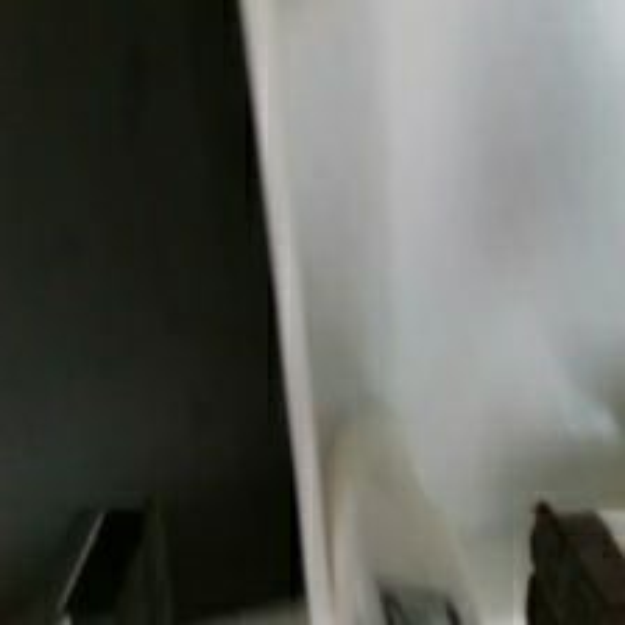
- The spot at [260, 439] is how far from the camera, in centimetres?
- Approx. 16.5 centimetres.
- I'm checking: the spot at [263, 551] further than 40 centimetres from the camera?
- No.
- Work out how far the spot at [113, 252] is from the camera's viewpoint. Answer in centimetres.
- Approx. 14.9 centimetres.
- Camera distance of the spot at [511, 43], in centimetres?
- Approx. 13.9 centimetres.
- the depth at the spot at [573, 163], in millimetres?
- Approx. 147 millimetres.
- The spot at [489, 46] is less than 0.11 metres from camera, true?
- No.
